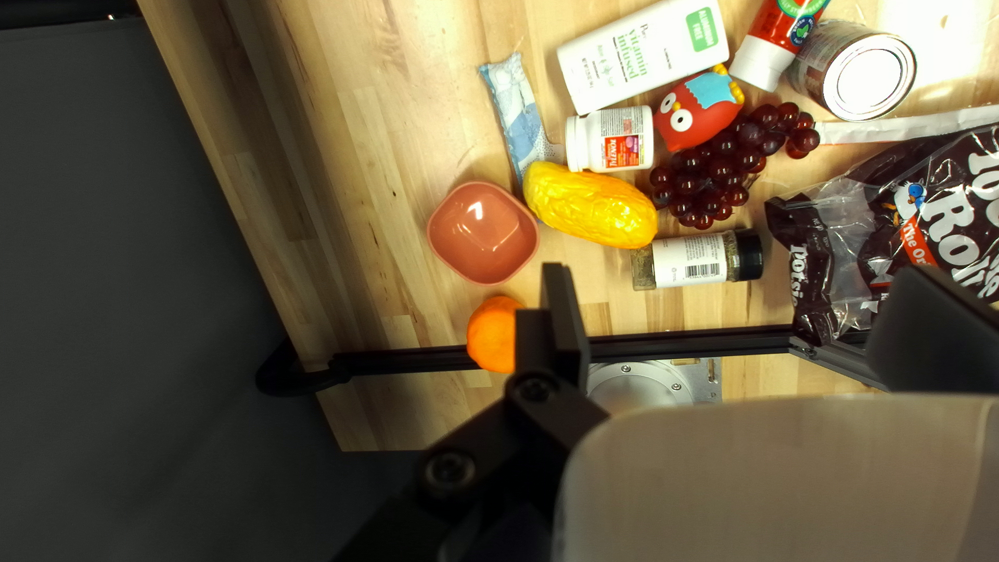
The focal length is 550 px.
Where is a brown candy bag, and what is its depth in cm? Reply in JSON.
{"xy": [906, 224], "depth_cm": 42.5}
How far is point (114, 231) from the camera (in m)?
0.48
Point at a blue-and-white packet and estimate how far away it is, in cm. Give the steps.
Position in the image: (512, 104)
Endpoints: (499, 62), (539, 160)
Size in pixels = √((539 − 499)² + (160 − 62)²) = 106 px
True size ≈ 8.6 cm
Depth = focal length × true size / size in pixels = 550 × 8.6 / 106 = 44.6 cm
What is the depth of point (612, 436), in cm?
7.5
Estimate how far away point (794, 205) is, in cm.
42.8
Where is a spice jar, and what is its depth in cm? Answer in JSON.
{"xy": [696, 259], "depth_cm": 46.4}
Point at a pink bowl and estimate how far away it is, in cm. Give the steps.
Position in the image: (483, 233)
Endpoints: (444, 199), (523, 266)
Size in pixels = √((523 − 444)² + (266 − 199)²) = 104 px
True size ≈ 9.5 cm
Depth = focal length × true size / size in pixels = 550 × 9.5 / 104 = 50.2 cm
